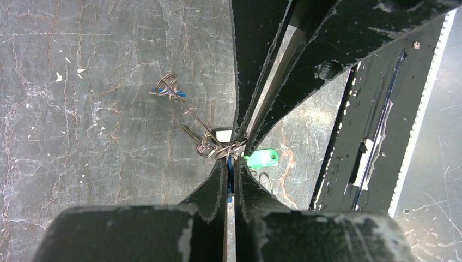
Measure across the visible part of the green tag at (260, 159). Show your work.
True size ≈ 2.3 cm
Endpoints: (259, 149), (262, 167)
Apparent size = sqrt((262 - 259)^2 + (167 - 149)^2) = 18 px
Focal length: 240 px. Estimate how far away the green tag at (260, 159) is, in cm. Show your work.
Depth = focal length * true size / apparent size = 240 * 2.3 / 18 = 30.7 cm
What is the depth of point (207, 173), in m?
0.30
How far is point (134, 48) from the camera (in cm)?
28.5
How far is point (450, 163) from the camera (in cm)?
36.0
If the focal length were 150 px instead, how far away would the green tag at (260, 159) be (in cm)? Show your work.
Depth = focal length * true size / apparent size = 150 * 2.3 / 18 = 19.2 cm
